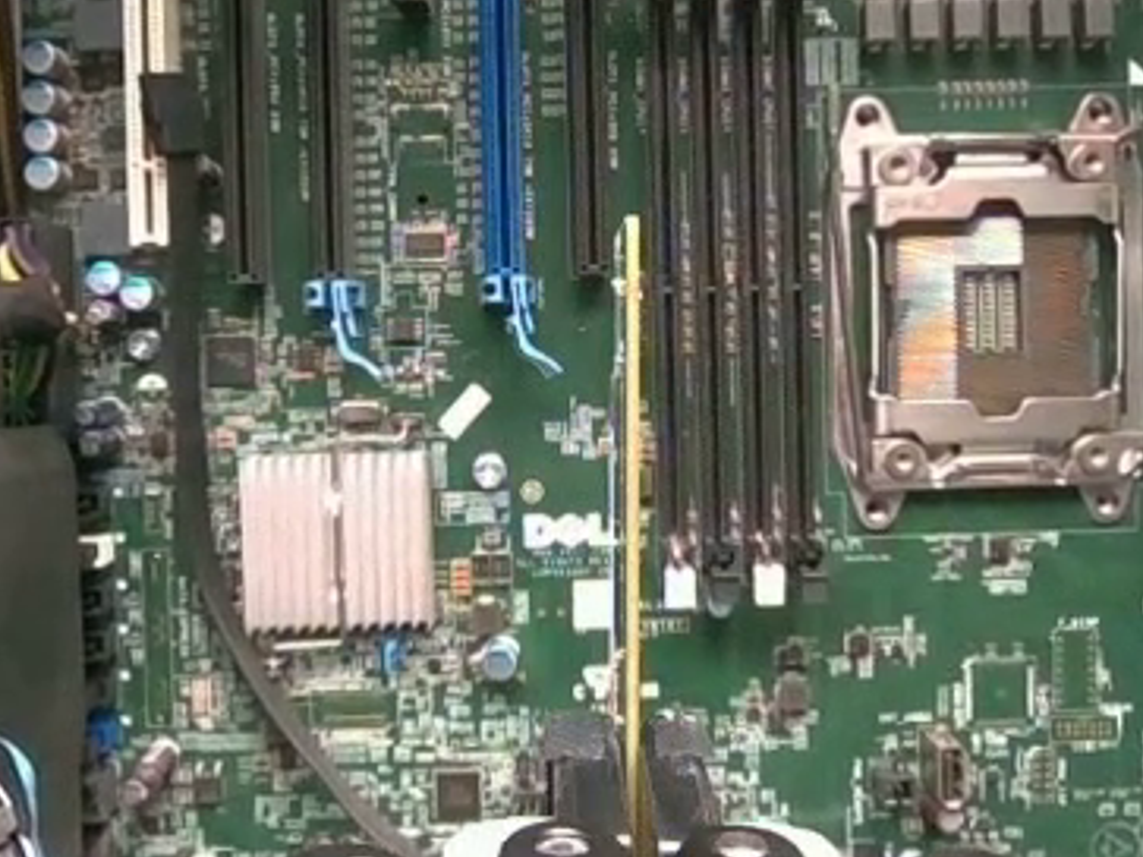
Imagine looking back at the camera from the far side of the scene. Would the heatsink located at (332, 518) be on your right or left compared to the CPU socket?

right

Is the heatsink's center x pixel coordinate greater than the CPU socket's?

no

